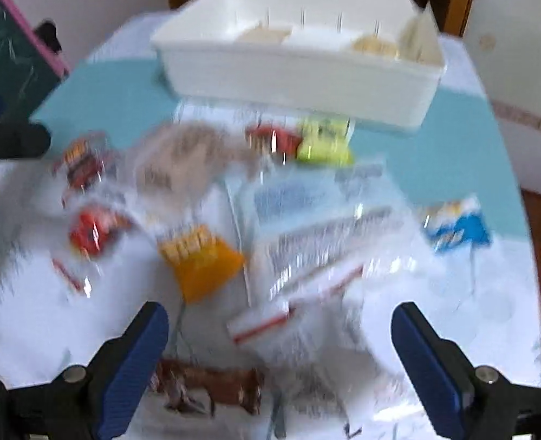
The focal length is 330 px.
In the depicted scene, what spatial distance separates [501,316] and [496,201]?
4.76 inches

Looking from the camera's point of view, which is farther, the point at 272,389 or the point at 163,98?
the point at 163,98

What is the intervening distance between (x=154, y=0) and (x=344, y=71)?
1.543 meters

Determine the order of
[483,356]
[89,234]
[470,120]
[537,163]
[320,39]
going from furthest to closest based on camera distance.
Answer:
[537,163] > [320,39] > [470,120] > [89,234] > [483,356]

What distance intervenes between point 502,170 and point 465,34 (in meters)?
0.674

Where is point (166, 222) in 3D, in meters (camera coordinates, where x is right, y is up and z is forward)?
(-0.081, -0.002, 0.251)

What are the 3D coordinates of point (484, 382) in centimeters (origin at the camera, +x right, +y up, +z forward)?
(5.4, -4.2, 6.4)

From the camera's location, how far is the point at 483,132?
1.072ft

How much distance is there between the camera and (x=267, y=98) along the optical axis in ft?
1.111

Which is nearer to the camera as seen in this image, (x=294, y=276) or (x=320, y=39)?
(x=294, y=276)

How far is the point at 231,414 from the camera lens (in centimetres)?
18.1

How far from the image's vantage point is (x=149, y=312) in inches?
4.07

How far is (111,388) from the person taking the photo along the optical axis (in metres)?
0.069

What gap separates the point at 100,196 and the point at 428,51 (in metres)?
0.389

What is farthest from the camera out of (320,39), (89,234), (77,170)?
(320,39)

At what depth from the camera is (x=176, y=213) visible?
0.837ft

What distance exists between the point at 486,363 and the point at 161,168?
0.291 m

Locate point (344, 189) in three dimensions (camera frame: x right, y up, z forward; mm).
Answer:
(56, 23, 247)

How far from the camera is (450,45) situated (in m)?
0.452

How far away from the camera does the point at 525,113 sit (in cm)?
81.5

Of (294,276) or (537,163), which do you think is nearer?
(294,276)

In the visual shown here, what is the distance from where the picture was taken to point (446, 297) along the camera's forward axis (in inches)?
8.92

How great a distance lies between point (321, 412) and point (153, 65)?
0.483 meters
